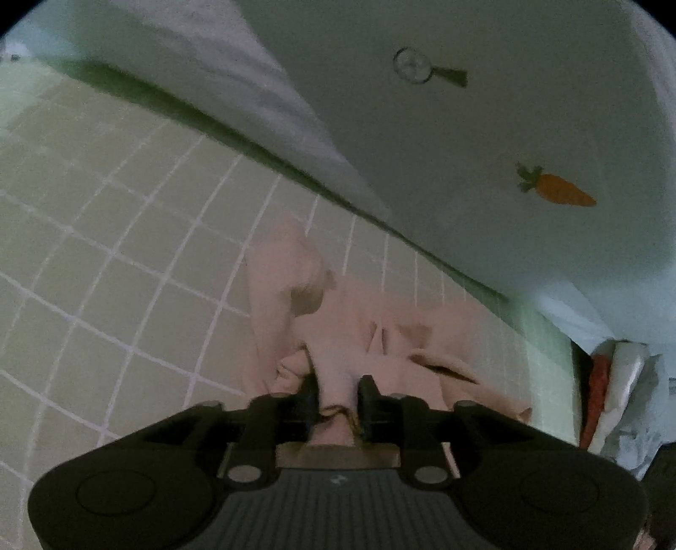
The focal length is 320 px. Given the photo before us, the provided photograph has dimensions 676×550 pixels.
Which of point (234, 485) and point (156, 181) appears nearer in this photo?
point (234, 485)

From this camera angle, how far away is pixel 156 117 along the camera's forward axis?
18.8cm

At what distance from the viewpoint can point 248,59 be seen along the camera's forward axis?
14.4cm

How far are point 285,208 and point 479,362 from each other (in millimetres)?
226

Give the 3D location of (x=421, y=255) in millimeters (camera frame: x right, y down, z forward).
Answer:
(79, -52, 294)

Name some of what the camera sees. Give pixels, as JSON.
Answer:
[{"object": "dark shadow band", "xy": [235, 135]}]

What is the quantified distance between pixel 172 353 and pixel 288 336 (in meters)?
0.065

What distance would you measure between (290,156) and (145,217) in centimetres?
10.9

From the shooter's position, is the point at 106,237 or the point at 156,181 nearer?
the point at 106,237

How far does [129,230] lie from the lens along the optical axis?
15.4cm

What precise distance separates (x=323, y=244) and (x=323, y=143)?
0.244 ft

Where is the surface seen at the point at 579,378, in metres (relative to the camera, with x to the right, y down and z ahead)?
(0.458, 0.131, 0.466)

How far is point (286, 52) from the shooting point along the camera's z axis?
0.459 feet

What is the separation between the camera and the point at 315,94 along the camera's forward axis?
16.5 centimetres

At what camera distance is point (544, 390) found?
357mm

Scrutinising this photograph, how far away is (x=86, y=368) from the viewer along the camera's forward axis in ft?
0.386

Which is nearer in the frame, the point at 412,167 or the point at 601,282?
the point at 412,167

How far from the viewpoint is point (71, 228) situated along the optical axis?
132 mm
